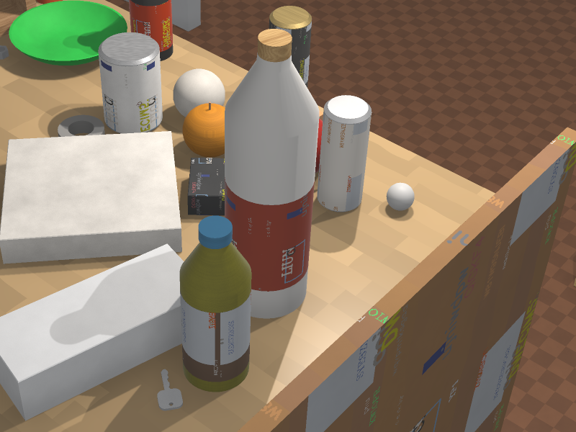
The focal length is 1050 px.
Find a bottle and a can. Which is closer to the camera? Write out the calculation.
Bottle: pixel (272, 175), depth ≈ 96.7 cm
Can: pixel (131, 83), depth ≈ 126.7 cm
Depths: 96.7 < 126.7
Closer: bottle
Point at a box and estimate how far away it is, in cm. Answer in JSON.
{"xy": [89, 197], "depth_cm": 117.2}
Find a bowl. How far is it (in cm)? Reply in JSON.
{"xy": [65, 31], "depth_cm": 149.6}
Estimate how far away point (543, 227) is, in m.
1.196
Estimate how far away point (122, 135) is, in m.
1.263
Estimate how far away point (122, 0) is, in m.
3.292
